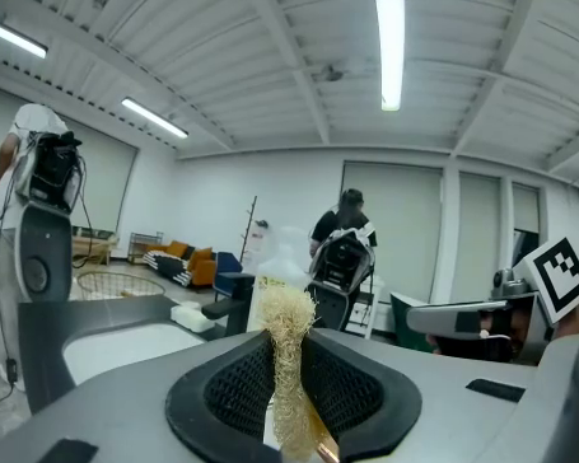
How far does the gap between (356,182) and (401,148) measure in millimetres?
908

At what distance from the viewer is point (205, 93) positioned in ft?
7.901

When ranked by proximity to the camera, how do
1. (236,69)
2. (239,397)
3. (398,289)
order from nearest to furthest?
(239,397)
(236,69)
(398,289)

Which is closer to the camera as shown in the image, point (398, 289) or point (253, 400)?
point (253, 400)

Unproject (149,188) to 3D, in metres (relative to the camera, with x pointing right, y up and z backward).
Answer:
(-3.428, 1.063, -4.061)

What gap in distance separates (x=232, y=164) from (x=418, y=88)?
3.539 metres

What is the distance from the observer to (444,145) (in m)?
2.360

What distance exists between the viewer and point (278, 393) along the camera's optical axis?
0.306ft

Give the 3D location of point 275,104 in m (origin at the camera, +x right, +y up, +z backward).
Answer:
(-0.203, 1.896, -2.586)

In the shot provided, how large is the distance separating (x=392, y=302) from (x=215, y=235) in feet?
10.902

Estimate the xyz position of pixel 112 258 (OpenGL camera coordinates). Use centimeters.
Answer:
(-378.9, -57.4, -323.9)

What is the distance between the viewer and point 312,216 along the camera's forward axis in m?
3.172

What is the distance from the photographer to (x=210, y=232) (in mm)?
3846

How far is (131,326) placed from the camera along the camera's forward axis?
0.379m

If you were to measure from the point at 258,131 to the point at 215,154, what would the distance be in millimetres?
1391

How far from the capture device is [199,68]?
74.98 inches

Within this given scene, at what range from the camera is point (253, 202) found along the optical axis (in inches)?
121.62

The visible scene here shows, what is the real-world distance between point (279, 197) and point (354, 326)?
2.394 m

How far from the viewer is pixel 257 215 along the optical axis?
3.513m

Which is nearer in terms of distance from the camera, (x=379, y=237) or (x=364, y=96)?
(x=364, y=96)

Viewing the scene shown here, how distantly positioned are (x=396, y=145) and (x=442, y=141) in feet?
2.450

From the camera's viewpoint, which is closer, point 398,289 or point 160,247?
point 398,289

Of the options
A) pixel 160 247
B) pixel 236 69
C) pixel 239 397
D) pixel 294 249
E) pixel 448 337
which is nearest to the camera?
pixel 239 397
